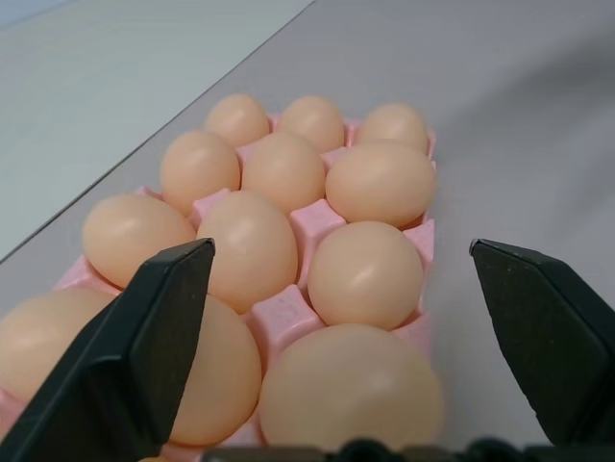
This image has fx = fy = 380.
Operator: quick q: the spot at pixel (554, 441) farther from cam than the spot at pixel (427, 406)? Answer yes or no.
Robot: no
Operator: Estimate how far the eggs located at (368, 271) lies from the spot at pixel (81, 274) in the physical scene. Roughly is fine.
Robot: 11 cm
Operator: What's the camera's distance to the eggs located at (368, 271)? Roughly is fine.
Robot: 12 cm
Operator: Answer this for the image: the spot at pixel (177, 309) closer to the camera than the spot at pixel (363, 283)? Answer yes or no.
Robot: yes
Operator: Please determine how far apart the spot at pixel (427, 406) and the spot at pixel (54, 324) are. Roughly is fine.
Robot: 11 cm
